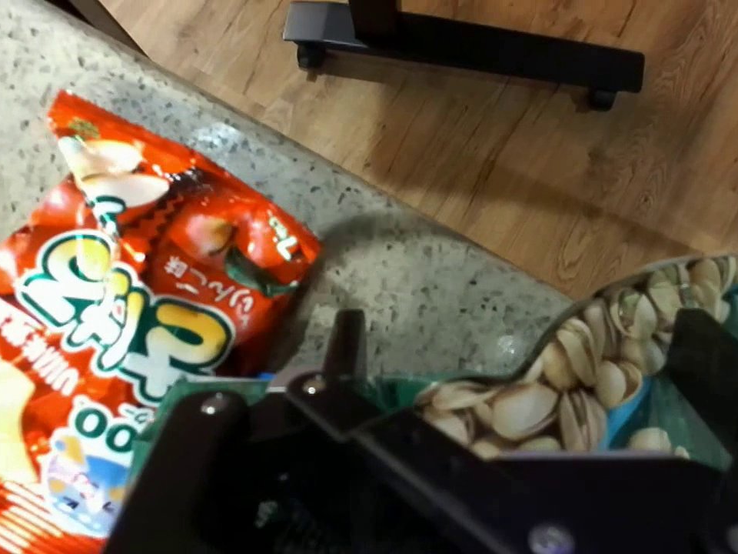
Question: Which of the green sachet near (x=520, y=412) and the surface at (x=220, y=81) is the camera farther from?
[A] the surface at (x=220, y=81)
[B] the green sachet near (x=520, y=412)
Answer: A

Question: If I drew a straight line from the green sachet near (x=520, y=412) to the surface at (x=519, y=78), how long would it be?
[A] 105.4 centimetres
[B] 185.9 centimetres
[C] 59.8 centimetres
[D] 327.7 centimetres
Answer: A

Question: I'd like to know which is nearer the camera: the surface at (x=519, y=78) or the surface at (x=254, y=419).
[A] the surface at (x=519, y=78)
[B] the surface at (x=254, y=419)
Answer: B

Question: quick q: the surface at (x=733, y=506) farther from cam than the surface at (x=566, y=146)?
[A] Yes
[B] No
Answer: B

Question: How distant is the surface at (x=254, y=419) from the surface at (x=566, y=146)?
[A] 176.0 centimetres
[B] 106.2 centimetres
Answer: B

